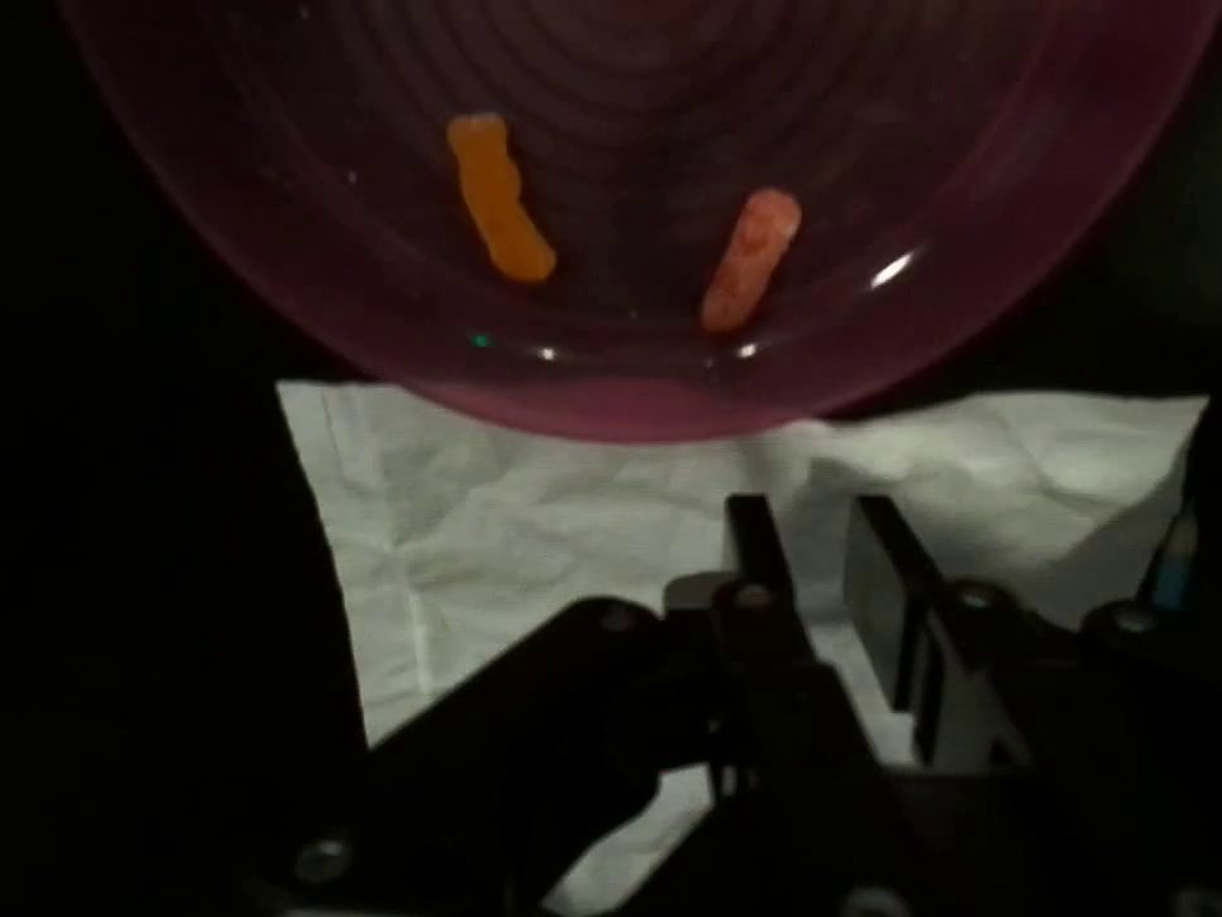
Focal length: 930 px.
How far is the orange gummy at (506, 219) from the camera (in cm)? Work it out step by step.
Actual span ≈ 3.4 cm
Endpoints: (467, 115), (531, 283)
Apparent span = √((531 − 467)² + (283 − 115)²) = 180 px
Depth = focal length × actual span ÷ apparent span = 930 × 3.4 ÷ 180 = 17.6 cm
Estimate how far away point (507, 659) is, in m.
0.11
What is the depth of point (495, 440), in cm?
21.7
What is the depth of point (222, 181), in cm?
17.7
